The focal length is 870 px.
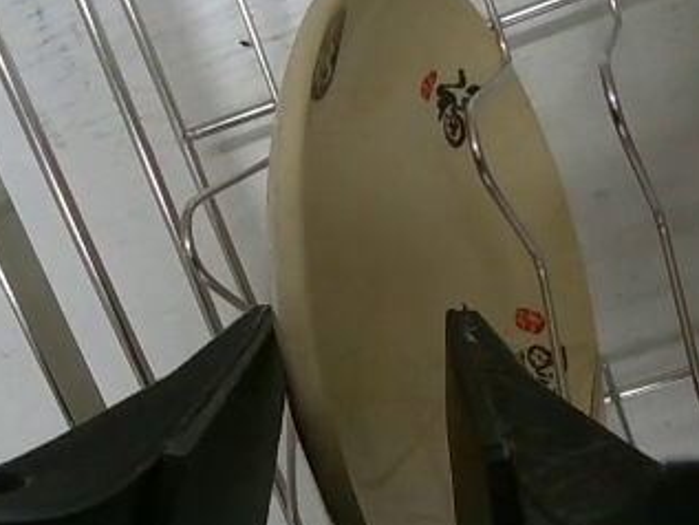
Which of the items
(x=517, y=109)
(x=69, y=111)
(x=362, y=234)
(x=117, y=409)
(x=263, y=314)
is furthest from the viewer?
(x=69, y=111)

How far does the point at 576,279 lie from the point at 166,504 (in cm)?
18.9

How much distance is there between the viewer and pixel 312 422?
5.07 inches

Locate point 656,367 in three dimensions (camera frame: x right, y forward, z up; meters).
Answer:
(0.095, 0.265, -0.032)

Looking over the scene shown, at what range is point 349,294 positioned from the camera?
0.524 feet

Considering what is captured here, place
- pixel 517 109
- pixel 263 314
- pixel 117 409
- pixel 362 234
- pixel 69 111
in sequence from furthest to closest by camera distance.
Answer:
pixel 69 111 > pixel 517 109 > pixel 362 234 > pixel 263 314 > pixel 117 409

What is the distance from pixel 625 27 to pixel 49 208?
0.586 feet

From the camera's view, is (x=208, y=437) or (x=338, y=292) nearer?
(x=208, y=437)

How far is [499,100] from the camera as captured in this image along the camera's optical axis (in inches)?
9.01

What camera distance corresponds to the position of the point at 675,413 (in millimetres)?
268

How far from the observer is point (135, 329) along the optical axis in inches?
10.79

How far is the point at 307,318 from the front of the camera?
129mm

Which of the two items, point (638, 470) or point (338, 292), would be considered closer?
point (638, 470)

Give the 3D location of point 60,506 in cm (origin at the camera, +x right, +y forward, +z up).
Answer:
(-2.1, 6.5, -1.8)

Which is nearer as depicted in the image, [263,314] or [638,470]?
[638,470]

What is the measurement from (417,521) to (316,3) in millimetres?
93

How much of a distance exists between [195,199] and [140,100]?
33 millimetres

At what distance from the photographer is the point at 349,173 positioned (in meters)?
0.167

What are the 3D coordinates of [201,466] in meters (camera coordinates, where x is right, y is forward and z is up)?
(-0.014, 0.086, -0.020)

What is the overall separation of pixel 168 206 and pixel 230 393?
169 millimetres

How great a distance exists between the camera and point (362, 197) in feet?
0.561

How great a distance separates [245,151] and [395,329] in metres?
0.106

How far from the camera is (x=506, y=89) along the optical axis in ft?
0.761
